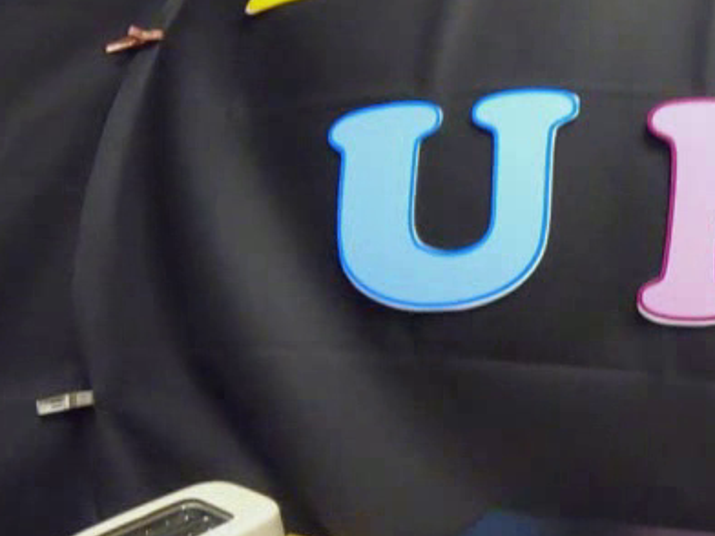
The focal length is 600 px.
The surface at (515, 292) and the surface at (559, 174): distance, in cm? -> 17.0 centimeters.
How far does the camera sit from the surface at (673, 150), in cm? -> 61.5 centimeters.
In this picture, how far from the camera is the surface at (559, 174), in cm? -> 68.1 centimeters.
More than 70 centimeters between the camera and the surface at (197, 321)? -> Yes.
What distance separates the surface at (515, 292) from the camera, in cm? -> 69.2 centimeters.
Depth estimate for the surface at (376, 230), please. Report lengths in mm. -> 795 millimeters.
